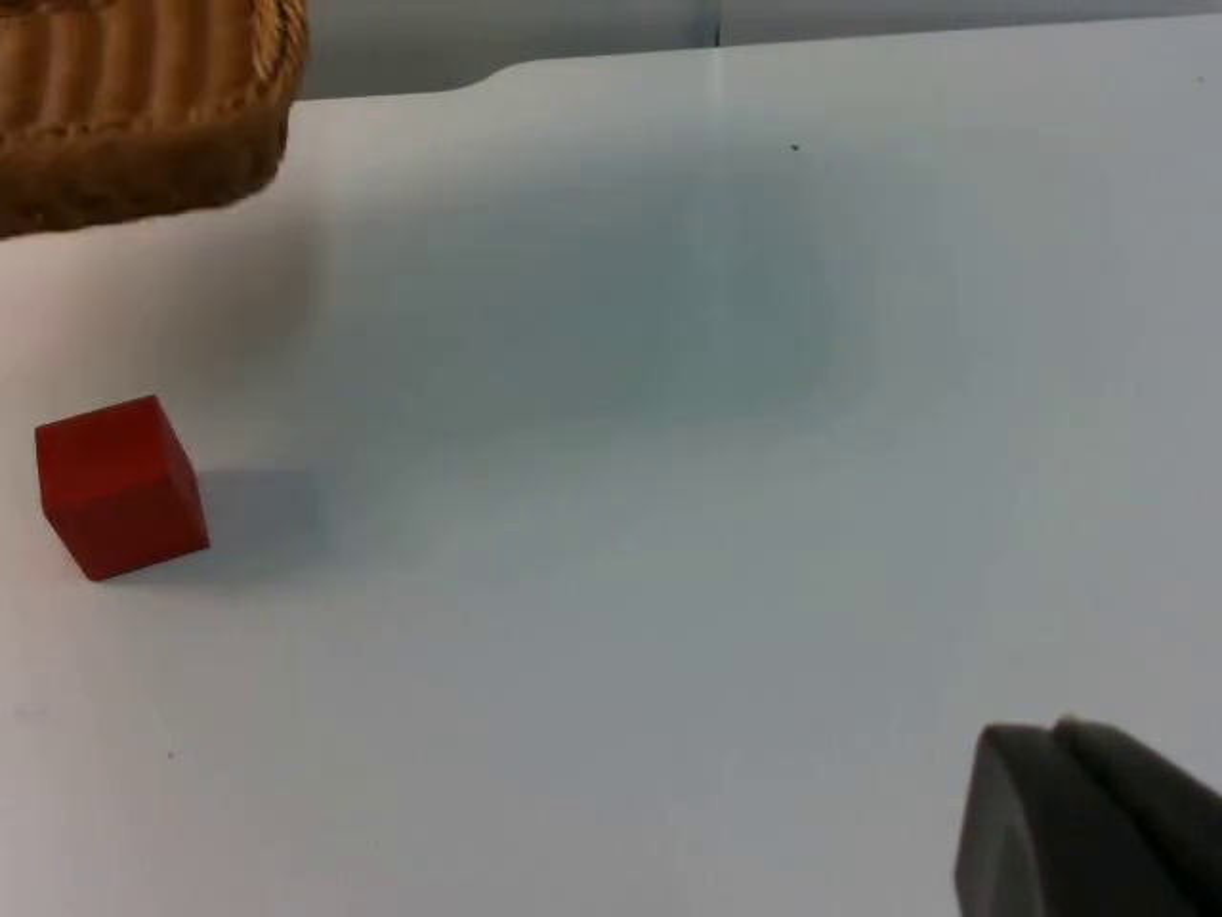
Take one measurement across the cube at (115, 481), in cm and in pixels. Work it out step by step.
Real span ≈ 6.7 cm
Opposite edges: (96, 412), (141, 568)
Span in the image = √((141 - 96)² + (568 - 412)²) = 162 px
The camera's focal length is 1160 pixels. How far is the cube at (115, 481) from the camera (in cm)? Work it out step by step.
Distance from the camera = focal length × real span / span in the image = 1160 × 6.7 / 162 = 48.0 cm
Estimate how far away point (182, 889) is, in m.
0.402
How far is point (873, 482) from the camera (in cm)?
50.5
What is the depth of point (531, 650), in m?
0.457
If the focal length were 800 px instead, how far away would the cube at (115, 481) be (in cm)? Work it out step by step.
Distance from the camera = focal length × real span / span in the image = 800 × 6.7 / 162 = 33.1 cm
